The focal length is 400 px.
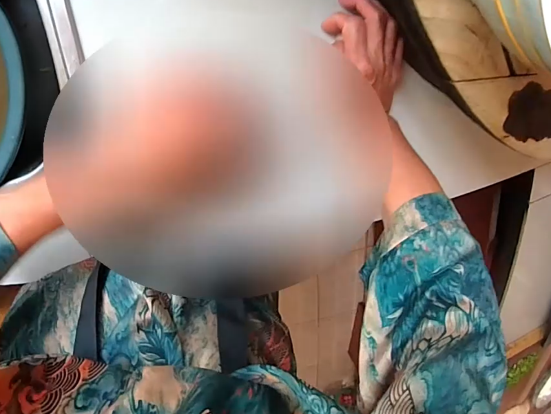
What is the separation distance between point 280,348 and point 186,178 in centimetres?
23.1

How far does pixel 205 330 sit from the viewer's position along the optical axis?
14.64 inches

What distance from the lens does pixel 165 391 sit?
0.749 feet

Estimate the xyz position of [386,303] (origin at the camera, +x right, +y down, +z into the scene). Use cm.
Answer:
(9.4, 7.9, 31.1)

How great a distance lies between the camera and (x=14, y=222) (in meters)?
0.26

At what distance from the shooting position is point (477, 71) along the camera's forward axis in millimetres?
293

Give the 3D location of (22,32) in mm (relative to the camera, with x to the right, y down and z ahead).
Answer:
(-258, -182, 323)

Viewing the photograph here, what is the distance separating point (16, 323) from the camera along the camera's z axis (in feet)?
1.15

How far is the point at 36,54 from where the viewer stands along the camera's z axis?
1.109ft

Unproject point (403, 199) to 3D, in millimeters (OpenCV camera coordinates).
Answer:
(114, -4, 341)

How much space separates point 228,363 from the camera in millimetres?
338

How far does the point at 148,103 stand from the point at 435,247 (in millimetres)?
279

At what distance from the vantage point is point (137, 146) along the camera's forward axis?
341mm

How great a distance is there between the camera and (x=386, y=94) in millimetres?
369
